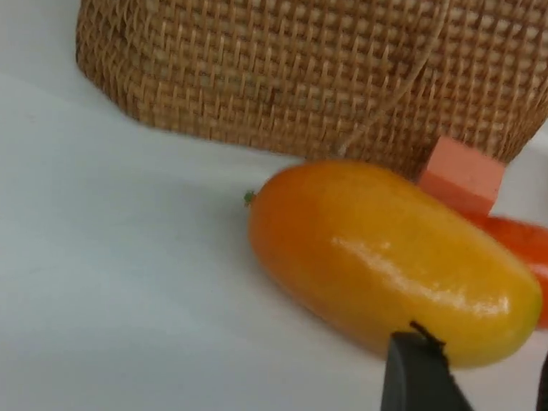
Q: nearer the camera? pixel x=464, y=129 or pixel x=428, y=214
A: Pixel x=428, y=214 is nearer the lens.
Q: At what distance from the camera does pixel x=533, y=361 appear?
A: Somewhere near 12.1 in.
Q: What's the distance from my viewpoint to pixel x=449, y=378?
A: It's 3.8 in away.
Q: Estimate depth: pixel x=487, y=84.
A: Somewhere near 11.8 in.
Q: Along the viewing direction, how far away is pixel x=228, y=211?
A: Around 12.7 in.
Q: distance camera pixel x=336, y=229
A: That's 9.5 in.
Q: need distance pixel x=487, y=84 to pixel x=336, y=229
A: approx 4.4 in
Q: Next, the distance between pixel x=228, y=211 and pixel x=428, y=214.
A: It's about 4.2 in.
